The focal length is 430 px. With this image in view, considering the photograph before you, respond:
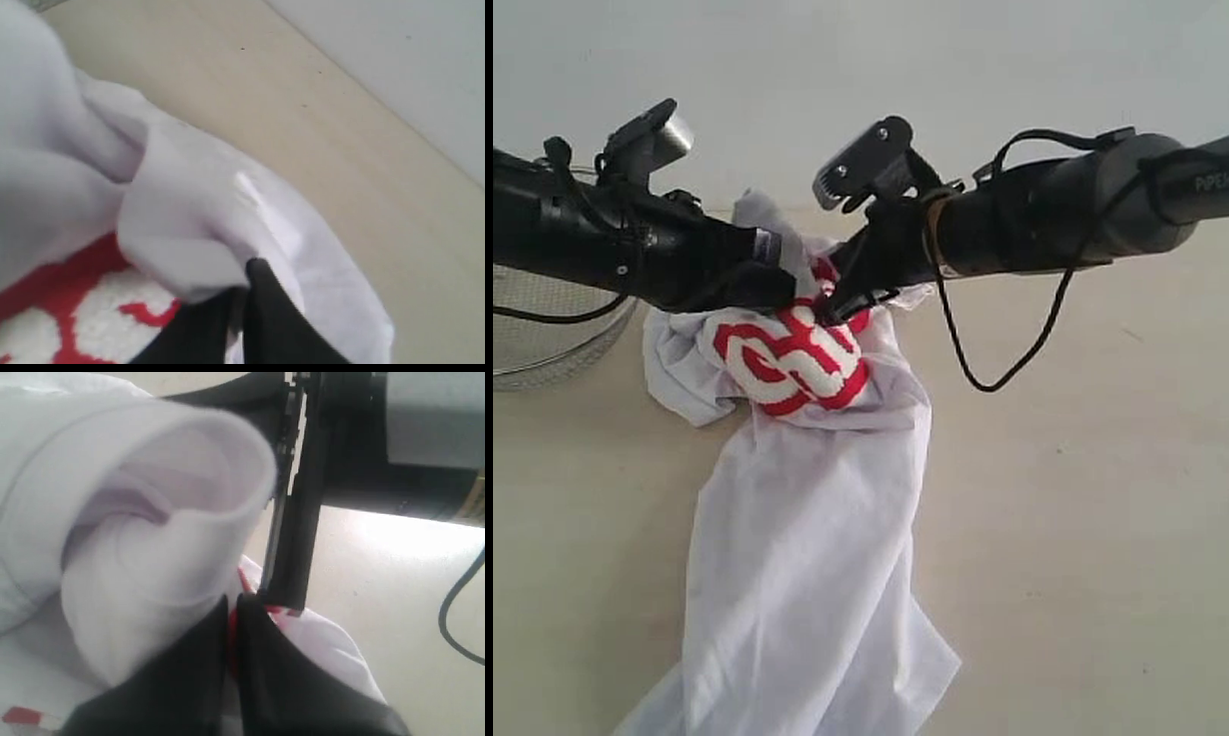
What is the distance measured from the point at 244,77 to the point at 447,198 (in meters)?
0.149

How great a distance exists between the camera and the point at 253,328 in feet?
0.294

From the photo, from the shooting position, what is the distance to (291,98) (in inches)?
11.25

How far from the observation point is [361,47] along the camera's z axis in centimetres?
29.5

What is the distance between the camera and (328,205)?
0.241 m

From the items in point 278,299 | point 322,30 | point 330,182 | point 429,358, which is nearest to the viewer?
point 278,299

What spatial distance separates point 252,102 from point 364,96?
85mm

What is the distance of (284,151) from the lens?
257 millimetres

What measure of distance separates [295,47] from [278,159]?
0.111 meters

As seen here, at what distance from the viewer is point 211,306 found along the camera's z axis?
0.291ft

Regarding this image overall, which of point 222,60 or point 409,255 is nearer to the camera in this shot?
point 409,255

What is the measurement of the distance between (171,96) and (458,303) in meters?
0.195

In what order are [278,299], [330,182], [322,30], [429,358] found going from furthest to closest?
1. [322,30]
2. [330,182]
3. [429,358]
4. [278,299]

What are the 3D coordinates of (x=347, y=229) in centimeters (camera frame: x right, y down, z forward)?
(5.7, 2.6, 23.5)

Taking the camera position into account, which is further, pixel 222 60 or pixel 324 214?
pixel 222 60

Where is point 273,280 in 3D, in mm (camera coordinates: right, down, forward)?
(7, 23, 102)

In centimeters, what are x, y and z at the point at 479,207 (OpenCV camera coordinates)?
(14.5, 1.5, 26.7)

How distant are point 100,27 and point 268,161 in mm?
144

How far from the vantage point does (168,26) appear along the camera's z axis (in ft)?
0.983

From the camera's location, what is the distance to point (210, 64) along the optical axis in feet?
0.941

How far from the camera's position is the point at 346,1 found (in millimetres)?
287

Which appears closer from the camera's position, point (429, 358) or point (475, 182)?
point (429, 358)

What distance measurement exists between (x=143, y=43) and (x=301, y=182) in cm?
14.0
